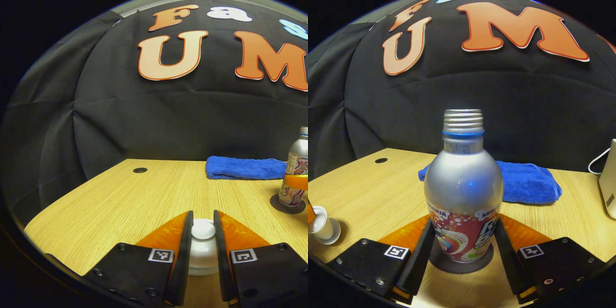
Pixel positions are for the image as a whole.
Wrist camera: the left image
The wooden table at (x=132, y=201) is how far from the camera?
around 12.7 inches

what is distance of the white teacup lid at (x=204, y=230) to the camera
around 3.8 inches

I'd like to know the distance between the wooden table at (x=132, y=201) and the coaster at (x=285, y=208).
around 14.3 inches

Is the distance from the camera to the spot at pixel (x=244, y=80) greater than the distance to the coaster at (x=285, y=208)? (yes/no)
yes

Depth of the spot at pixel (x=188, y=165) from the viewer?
around 21.6 inches

